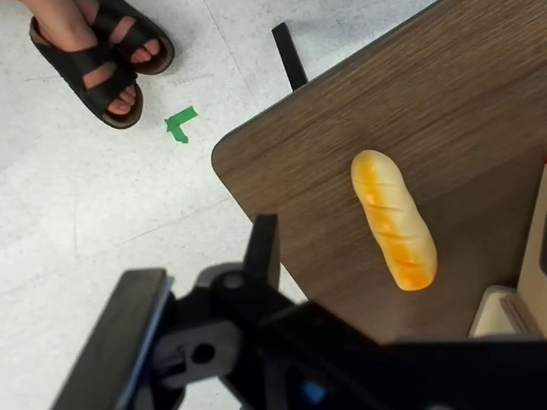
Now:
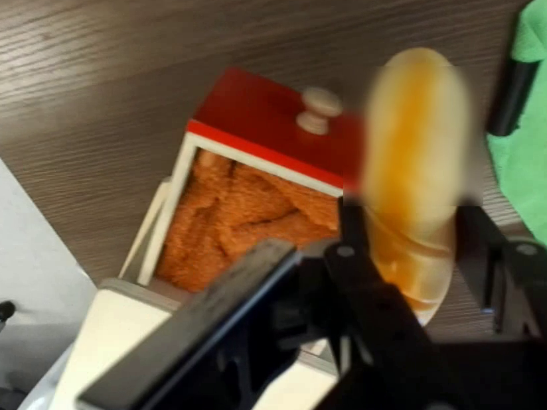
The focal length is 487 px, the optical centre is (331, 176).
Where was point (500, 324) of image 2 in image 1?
on the gripper
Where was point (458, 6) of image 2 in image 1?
out of view
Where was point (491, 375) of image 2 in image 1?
on the gripper
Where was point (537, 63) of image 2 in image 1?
out of view
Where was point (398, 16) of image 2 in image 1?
out of view
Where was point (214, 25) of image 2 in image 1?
[530, 120]
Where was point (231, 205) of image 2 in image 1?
out of view
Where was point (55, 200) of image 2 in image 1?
hidden
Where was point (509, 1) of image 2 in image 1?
out of view
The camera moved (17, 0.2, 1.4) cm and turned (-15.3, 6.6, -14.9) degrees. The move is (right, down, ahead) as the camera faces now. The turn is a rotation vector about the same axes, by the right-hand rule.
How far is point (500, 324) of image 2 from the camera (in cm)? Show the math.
Same point in image 1: it moves with the camera, so can't triangulate
Depth by eye ~ 12.9 cm
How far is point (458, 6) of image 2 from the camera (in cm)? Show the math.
Same point in image 1: out of view, so can't triangulate
Depth by eye ~ 26.5 cm
